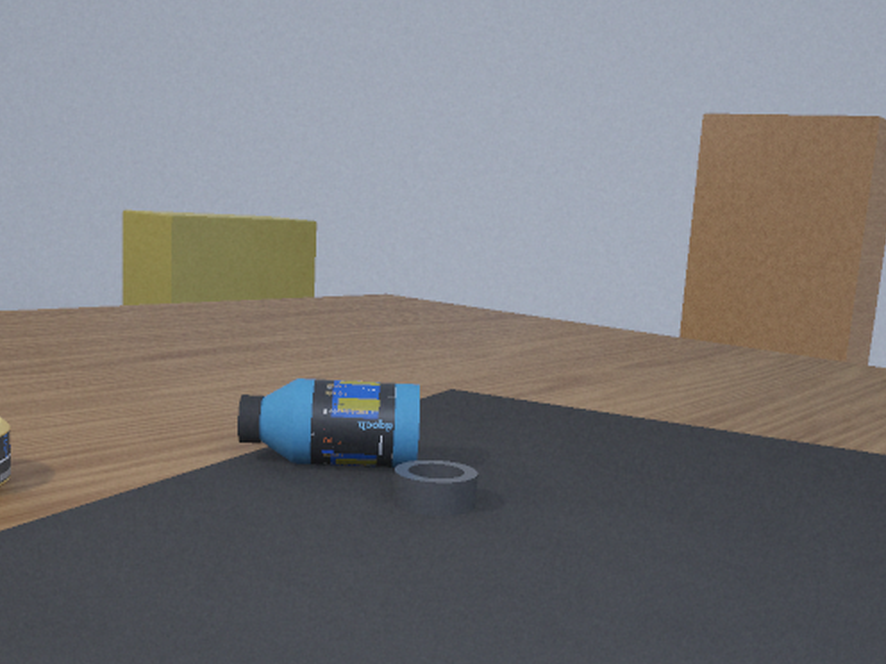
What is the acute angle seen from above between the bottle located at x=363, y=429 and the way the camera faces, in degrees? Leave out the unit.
86
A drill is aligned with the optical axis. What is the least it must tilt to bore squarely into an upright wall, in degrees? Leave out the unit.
7
